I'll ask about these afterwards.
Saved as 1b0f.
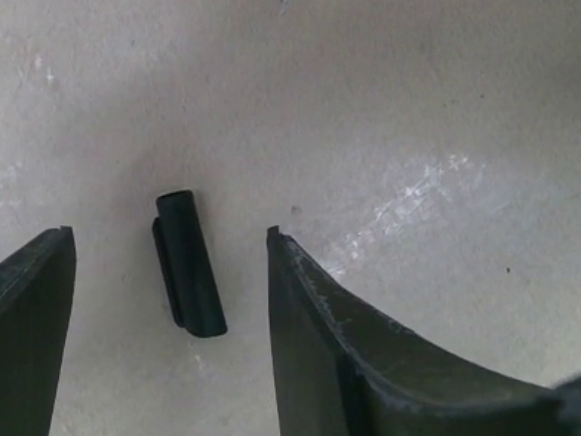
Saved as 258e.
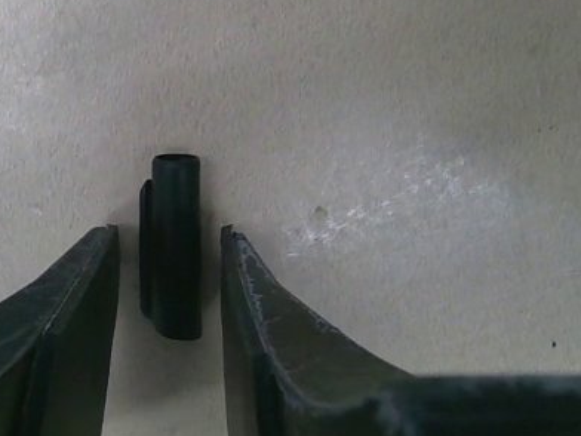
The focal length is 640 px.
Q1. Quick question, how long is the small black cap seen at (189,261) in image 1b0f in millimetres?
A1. 42 millimetres

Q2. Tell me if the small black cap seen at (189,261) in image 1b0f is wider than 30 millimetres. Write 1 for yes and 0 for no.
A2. 0

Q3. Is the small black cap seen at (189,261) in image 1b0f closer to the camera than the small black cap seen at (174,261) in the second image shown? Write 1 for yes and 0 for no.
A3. 0

